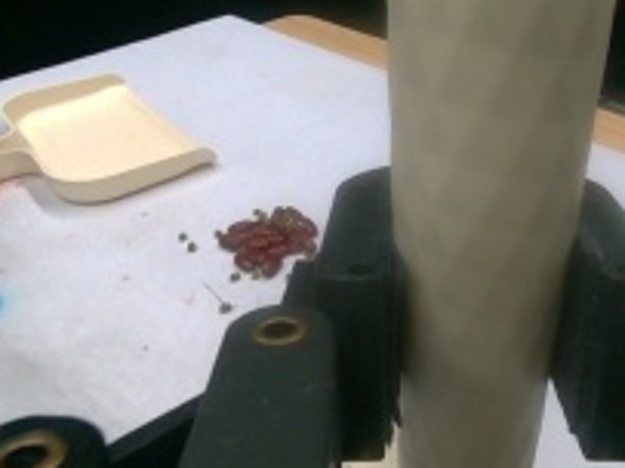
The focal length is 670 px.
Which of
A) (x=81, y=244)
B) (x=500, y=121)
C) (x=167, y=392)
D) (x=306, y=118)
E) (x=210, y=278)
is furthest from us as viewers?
(x=306, y=118)

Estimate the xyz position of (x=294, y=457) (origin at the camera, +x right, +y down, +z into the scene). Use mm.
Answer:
(-1, 18, 56)

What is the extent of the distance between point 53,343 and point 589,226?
12.36 inches

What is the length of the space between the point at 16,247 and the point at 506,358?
0.38 m

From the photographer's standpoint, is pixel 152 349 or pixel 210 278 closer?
pixel 152 349

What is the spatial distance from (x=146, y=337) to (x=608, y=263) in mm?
299

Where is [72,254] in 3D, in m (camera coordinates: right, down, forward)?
(-0.135, 0.011, 0.408)

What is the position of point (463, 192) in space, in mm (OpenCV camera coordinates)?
(17, -5, 72)

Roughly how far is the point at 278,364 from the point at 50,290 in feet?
1.12

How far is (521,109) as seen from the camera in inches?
2.55

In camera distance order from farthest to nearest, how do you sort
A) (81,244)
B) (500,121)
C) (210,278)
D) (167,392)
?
(81,244) → (210,278) → (167,392) → (500,121)

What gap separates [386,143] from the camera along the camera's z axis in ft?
1.62

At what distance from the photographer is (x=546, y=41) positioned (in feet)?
0.20

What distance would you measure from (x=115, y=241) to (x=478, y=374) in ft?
1.17

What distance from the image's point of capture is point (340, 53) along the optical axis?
2.099ft

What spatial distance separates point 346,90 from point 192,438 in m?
0.53

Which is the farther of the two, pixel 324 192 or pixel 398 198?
pixel 324 192

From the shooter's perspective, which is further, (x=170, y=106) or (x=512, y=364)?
(x=170, y=106)

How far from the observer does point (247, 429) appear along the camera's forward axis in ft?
0.19

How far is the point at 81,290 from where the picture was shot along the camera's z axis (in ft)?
1.25

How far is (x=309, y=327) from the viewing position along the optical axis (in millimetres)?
73

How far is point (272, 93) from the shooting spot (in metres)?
0.57

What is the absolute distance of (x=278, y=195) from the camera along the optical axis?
0.44 meters
